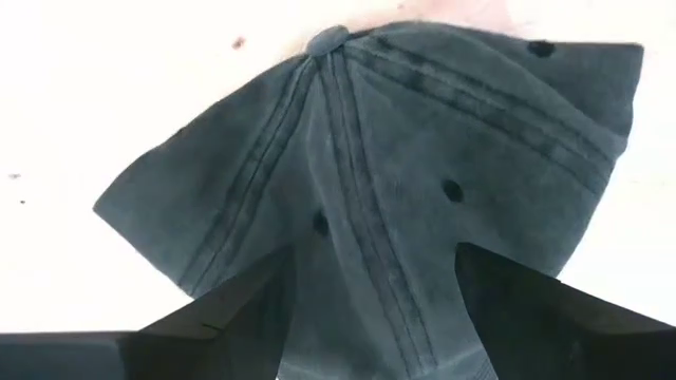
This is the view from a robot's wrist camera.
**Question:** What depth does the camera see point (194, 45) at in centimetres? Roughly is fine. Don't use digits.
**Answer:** Thirteen centimetres

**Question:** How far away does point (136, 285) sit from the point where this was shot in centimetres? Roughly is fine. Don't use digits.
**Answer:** Seventeen centimetres

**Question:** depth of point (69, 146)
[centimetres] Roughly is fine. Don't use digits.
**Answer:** Fourteen centimetres

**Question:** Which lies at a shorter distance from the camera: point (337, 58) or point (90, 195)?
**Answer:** Point (337, 58)

